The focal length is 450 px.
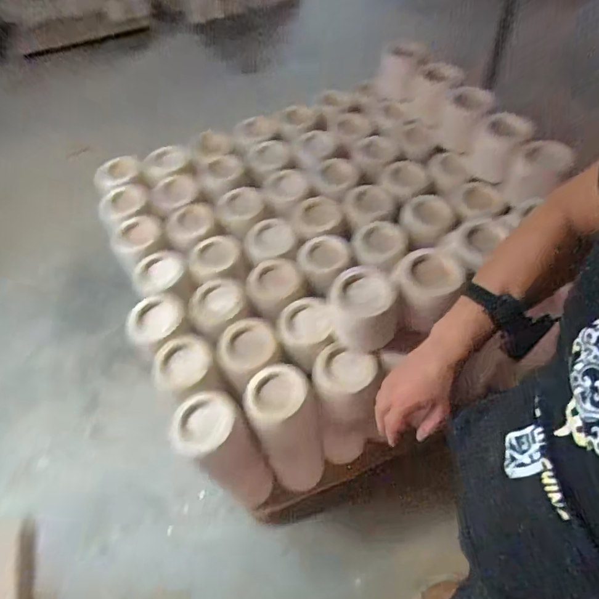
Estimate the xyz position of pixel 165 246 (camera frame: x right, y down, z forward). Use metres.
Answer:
(-0.336, -0.134, 1.121)

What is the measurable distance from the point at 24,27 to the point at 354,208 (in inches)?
77.03

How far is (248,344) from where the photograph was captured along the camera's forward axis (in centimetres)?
92.2

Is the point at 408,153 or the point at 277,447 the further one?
the point at 408,153

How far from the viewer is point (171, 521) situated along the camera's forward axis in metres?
1.255

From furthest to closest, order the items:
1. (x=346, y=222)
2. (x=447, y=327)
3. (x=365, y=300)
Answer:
(x=346, y=222)
(x=365, y=300)
(x=447, y=327)

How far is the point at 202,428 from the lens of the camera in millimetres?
831

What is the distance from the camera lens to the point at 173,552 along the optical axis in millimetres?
1216

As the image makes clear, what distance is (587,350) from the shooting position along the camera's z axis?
306mm

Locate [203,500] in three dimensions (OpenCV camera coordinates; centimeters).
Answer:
(-27.3, 57.2, 127.6)

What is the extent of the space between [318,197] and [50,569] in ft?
3.785

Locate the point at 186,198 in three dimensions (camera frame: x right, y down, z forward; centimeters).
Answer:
(-28.0, -25.1, 110.9)

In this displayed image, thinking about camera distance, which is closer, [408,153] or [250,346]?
[250,346]

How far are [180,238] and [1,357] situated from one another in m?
0.898

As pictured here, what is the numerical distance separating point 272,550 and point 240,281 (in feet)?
2.448

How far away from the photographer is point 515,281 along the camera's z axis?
0.529 metres

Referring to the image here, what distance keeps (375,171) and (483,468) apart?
0.845m

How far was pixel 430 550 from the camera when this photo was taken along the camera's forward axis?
111.2cm

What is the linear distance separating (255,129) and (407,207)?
54.1cm

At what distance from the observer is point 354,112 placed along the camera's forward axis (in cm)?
116.3

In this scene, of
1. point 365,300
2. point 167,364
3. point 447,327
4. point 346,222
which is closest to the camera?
point 447,327

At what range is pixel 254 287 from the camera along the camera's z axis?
99.6 centimetres

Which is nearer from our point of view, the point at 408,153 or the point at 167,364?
the point at 167,364
